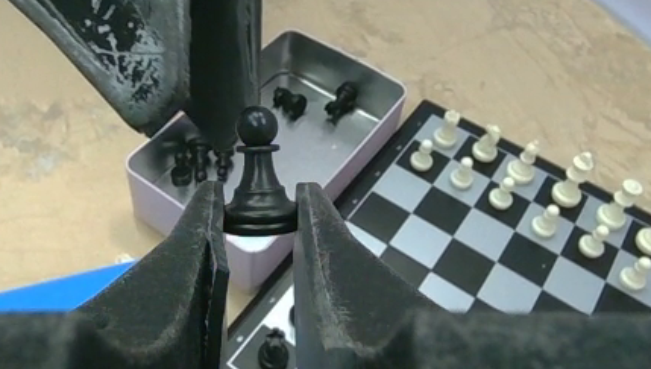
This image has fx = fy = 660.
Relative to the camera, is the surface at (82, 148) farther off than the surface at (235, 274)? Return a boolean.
True
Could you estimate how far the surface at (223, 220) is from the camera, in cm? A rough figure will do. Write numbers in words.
Twelve centimetres
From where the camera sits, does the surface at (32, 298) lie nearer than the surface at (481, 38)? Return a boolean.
True
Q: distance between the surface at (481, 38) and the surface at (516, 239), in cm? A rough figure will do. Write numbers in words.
Twenty-four centimetres
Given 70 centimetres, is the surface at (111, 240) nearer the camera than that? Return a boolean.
True
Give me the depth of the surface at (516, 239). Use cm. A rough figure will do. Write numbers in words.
Forty-six centimetres
